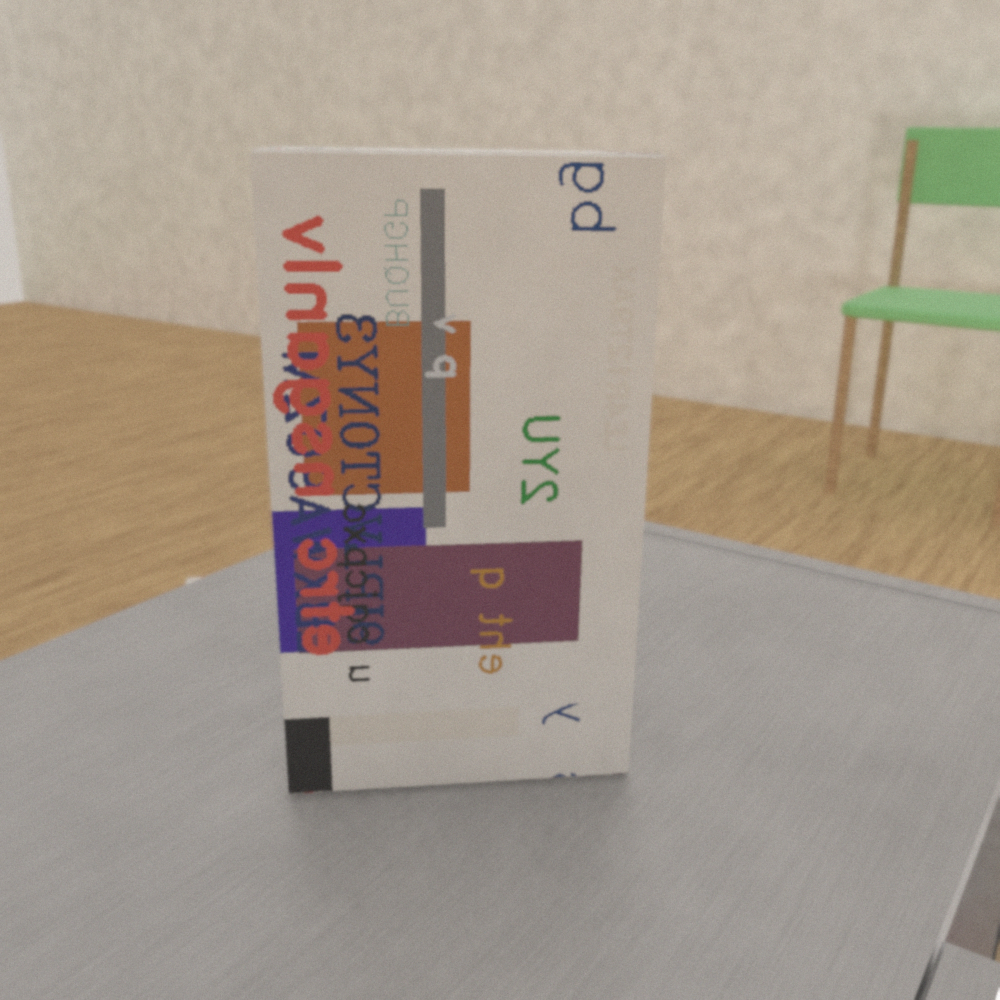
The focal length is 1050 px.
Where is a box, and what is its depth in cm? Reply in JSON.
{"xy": [456, 455], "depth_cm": 25.4}
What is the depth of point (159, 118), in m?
4.469
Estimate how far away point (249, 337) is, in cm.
445.0
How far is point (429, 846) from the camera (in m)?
0.259
